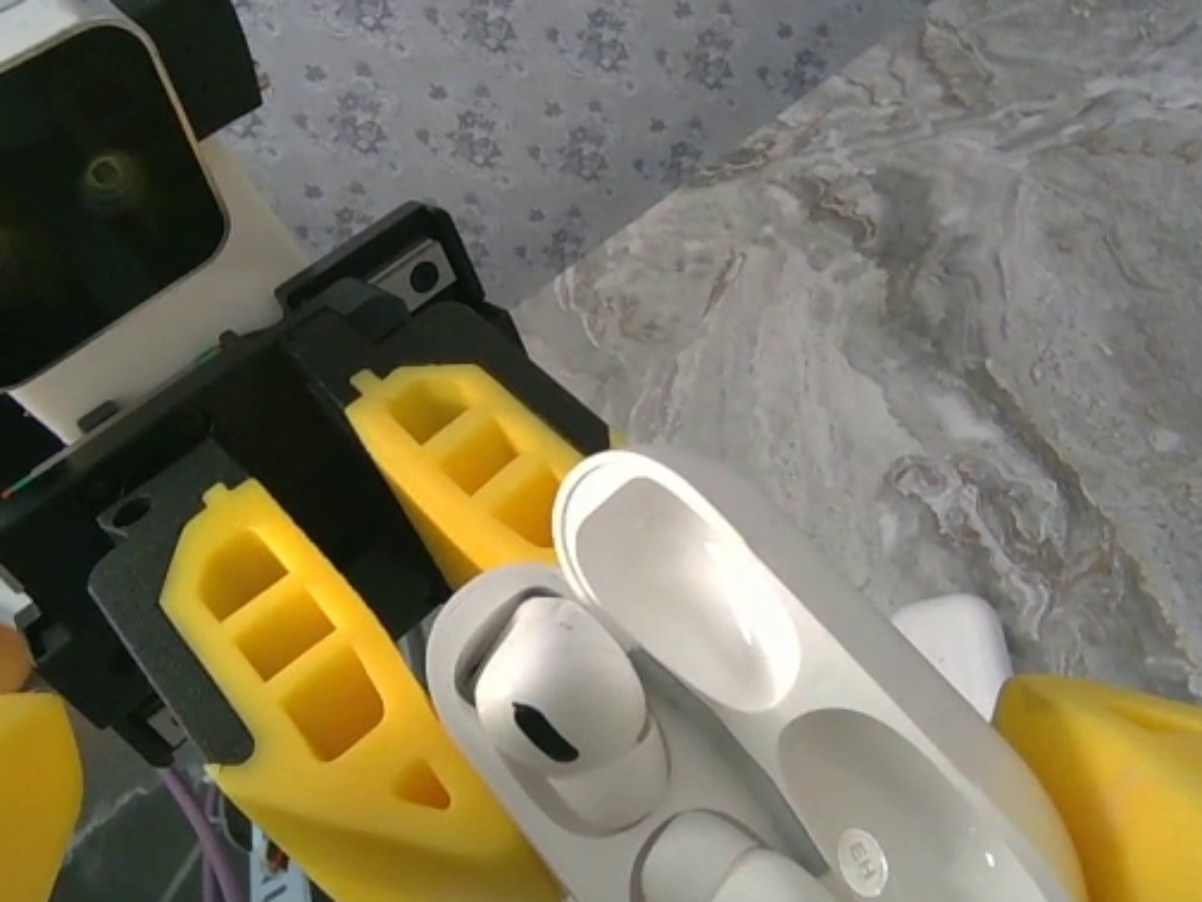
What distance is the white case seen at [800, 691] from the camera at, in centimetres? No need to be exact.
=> Close to 8 cm.
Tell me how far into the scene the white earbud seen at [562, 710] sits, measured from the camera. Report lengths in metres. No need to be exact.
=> Its depth is about 0.08 m.
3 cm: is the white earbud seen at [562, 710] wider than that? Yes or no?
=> no
